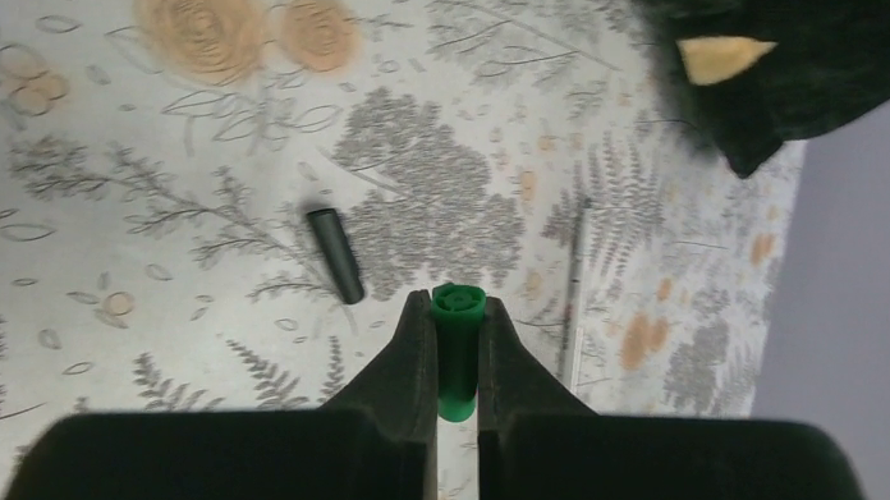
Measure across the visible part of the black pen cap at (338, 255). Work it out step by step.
True size ≈ 4.0 cm
Edge pixels: (319, 210), (358, 301)
Apparent size = √((358 - 319)² + (301 - 210)²) = 99 px
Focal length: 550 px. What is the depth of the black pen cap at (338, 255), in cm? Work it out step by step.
Depth = focal length · true size / apparent size = 550 · 4.0 / 99 = 22.2 cm
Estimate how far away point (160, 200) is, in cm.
17.3
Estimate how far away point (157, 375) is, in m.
0.18
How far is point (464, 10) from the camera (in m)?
0.25
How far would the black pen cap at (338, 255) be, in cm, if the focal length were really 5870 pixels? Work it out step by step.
Depth = focal length · true size / apparent size = 5870 · 4.0 / 99 = 237.2 cm
